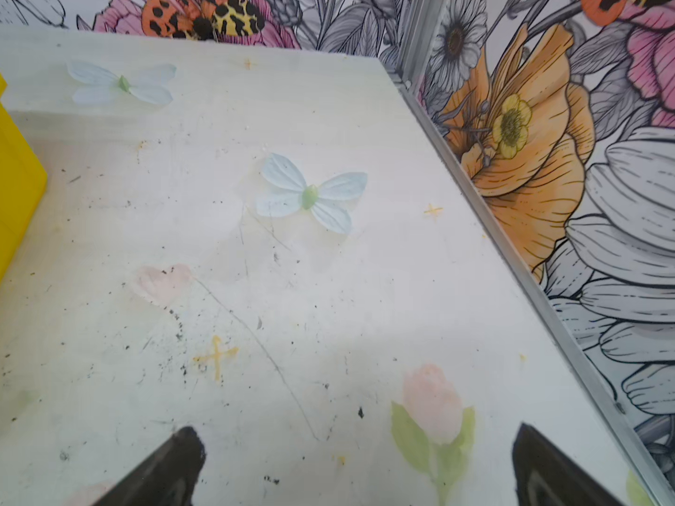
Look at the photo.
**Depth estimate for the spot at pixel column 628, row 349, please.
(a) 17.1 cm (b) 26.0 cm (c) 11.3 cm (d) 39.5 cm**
(b) 26.0 cm

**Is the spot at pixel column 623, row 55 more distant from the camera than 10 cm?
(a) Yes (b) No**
(a) Yes

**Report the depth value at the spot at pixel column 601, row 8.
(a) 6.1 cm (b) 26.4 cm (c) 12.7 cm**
(b) 26.4 cm

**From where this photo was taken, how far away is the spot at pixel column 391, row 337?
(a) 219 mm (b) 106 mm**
(a) 219 mm

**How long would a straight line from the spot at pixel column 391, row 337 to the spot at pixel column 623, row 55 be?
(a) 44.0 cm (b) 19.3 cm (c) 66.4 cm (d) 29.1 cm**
(d) 29.1 cm

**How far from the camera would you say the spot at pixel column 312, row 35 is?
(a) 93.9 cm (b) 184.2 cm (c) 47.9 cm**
(c) 47.9 cm

